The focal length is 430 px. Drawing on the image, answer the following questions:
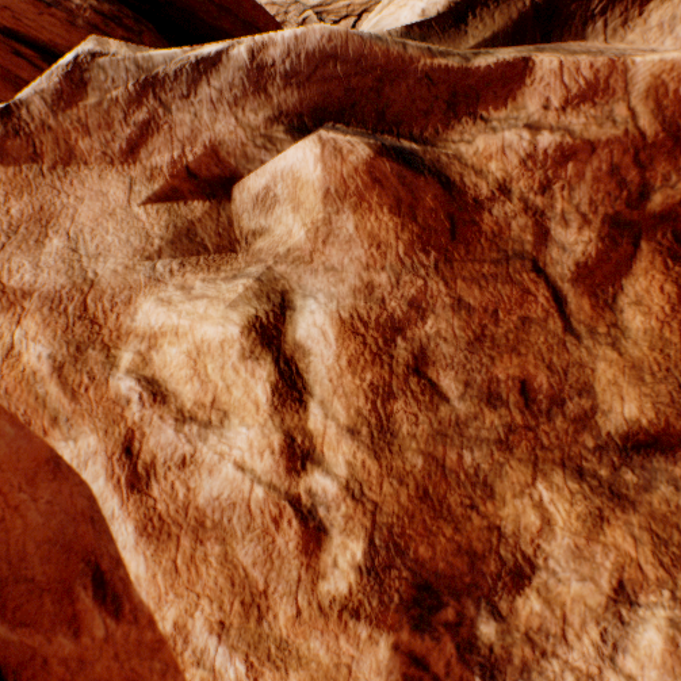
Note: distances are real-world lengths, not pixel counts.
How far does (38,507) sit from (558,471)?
4.34 metres

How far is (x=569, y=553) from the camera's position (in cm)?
341

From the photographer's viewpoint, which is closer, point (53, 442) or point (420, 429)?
point (420, 429)

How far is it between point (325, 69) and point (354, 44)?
33cm

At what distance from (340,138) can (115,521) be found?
363 centimetres

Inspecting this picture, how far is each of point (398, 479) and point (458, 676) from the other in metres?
1.61

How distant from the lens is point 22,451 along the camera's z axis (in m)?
3.83

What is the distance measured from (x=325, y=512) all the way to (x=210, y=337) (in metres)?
1.72

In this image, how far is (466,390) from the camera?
354cm

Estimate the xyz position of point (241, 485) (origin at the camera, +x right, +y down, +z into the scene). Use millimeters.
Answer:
(-767, 1132, 3487)

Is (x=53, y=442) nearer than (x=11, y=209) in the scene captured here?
Yes

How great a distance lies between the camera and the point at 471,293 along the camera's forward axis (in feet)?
11.7

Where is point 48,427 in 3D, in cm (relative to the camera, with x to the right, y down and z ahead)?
(-248, 73, 382)

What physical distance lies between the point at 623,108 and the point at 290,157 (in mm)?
2783

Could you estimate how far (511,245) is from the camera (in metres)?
3.62

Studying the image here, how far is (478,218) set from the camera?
3615mm

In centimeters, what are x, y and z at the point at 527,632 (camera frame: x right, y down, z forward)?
(147, 228, 342)

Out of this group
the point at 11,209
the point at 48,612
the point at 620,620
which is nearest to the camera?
the point at 620,620

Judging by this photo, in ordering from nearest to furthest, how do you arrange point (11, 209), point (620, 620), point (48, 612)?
point (620, 620)
point (48, 612)
point (11, 209)

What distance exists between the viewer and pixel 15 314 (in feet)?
12.9

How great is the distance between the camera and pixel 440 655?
3424 mm

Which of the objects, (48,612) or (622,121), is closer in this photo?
(622,121)

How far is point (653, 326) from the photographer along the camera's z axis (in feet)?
11.9
